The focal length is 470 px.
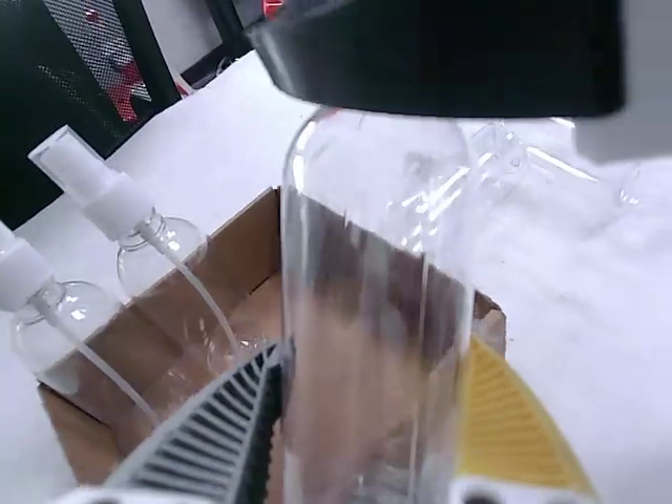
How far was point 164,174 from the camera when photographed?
0.43 m

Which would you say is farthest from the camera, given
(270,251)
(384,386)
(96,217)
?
(270,251)

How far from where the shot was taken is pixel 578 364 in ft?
0.71

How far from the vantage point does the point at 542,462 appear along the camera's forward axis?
0.08 meters

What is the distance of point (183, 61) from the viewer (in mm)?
2161

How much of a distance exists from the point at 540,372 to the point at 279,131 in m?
0.30

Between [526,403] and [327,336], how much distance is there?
41 mm

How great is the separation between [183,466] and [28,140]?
56.8 centimetres

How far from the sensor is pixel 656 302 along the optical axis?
22.8 cm

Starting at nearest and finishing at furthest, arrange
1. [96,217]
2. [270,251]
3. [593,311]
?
[96,217]
[593,311]
[270,251]

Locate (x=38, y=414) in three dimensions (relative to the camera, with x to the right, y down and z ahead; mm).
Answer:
(-177, 96, 282)

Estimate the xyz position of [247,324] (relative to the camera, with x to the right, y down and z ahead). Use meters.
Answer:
(-0.052, 0.042, 0.280)

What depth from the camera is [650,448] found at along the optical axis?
0.19 m

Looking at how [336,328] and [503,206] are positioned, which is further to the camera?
[503,206]

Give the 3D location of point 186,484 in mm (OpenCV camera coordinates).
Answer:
(-23, 36, 74)

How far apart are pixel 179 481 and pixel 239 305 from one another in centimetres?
22.0

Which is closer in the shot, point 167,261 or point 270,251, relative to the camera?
point 167,261

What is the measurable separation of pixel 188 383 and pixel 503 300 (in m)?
0.18

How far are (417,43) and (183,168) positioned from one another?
1.296 feet

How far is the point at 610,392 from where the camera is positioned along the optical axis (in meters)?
0.21

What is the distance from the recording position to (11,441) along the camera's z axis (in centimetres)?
27.4

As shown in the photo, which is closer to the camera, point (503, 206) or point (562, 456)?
point (562, 456)

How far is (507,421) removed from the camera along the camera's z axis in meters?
0.09
